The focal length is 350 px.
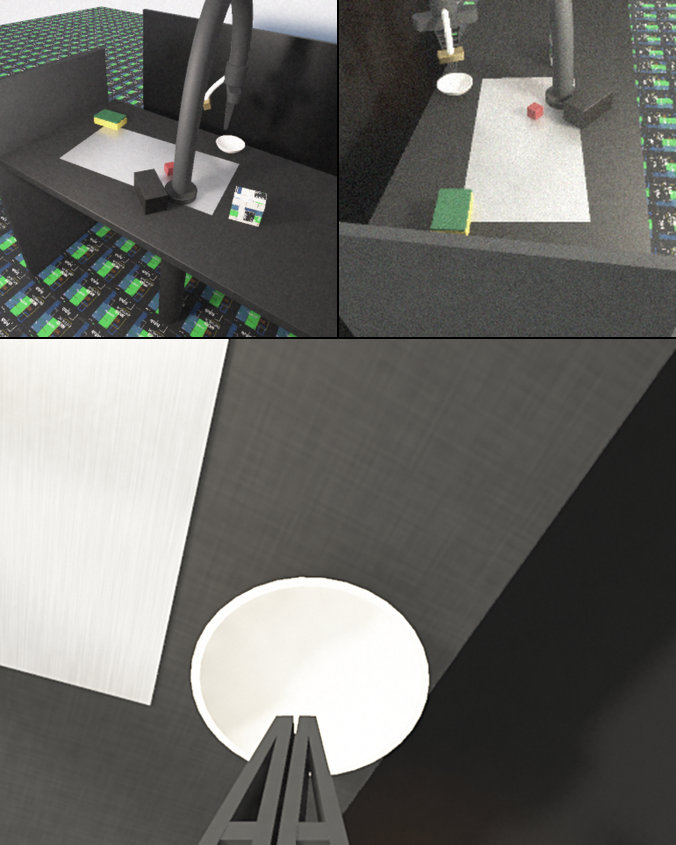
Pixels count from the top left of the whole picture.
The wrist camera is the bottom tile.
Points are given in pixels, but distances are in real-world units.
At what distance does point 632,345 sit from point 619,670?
11.67 inches

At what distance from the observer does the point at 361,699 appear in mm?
169

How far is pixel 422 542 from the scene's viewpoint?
14.8 centimetres

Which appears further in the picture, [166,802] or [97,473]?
[166,802]

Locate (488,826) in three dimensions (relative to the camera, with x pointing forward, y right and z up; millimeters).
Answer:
(379, 162, -253)

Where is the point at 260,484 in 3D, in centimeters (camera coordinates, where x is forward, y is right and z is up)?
(13.9, -3.1, 4.3)

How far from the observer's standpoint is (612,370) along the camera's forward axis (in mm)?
126

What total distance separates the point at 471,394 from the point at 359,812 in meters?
0.70

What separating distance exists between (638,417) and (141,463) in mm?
558

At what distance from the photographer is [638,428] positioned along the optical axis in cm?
42.4

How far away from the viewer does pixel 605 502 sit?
0.42 metres

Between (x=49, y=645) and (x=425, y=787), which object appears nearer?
(x=49, y=645)

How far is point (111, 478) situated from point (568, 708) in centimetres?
41.6

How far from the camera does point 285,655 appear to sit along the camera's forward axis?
16.3cm

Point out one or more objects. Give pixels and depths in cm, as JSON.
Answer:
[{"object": "bowl", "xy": [311, 669], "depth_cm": 16.5}]

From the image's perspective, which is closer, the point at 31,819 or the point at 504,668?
the point at 31,819

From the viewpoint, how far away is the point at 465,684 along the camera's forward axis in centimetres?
52.1

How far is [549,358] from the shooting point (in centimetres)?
12.5
